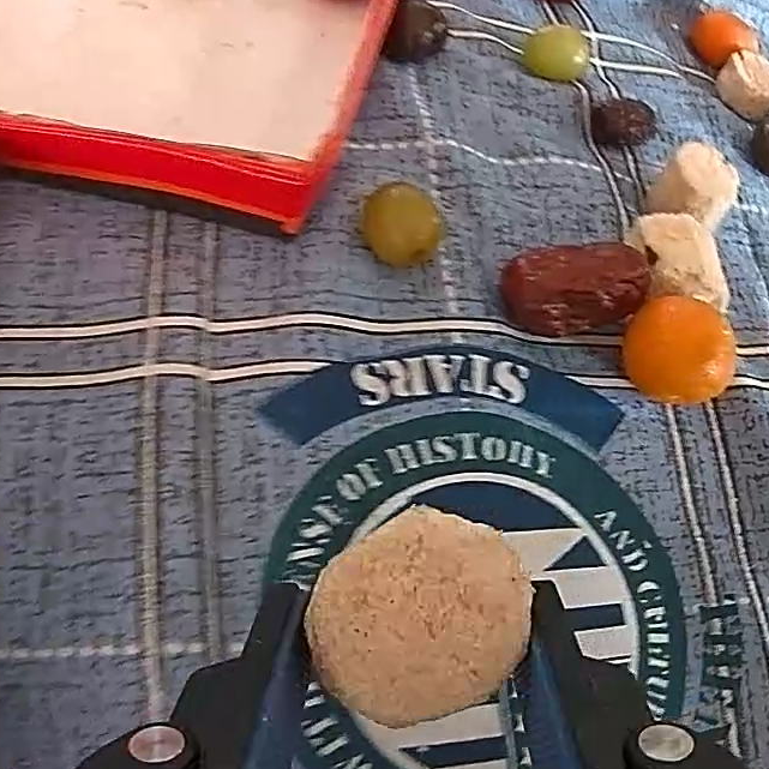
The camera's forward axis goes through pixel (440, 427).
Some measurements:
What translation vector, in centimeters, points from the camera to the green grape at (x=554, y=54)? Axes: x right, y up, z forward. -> 5.6, 14.0, 26.2
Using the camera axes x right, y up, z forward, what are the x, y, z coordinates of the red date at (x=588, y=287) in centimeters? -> 5.0, 3.6, 20.3
